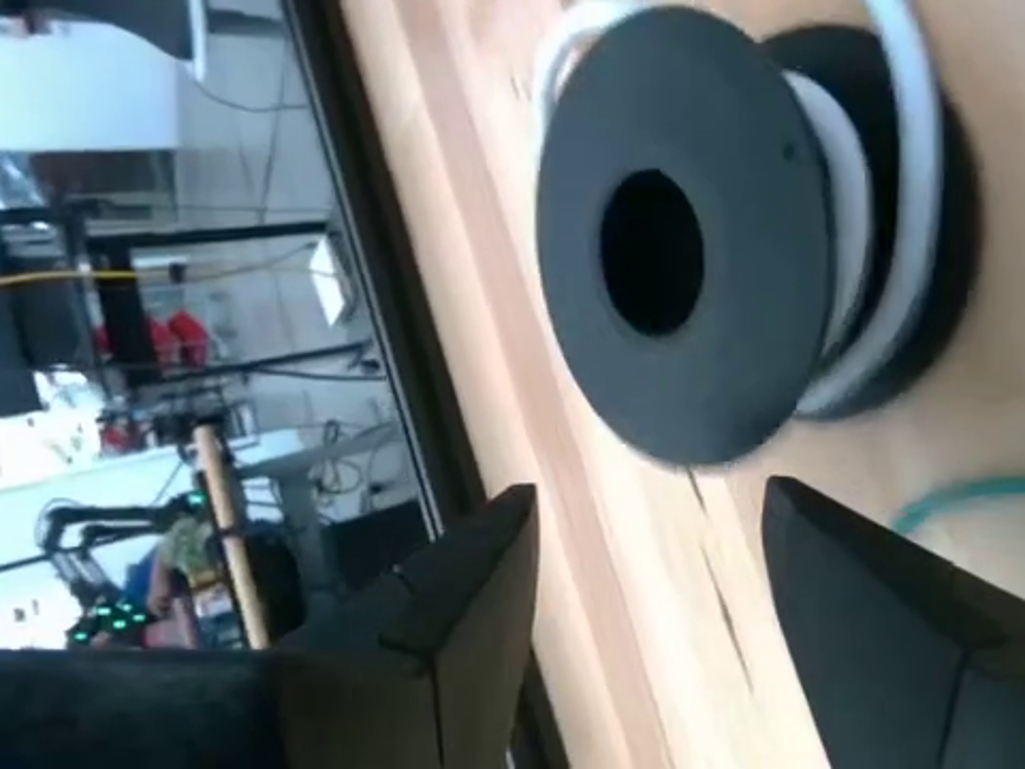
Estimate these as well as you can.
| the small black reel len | 75 millimetres |
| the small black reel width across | 53 millimetres |
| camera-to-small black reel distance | 113 millimetres |
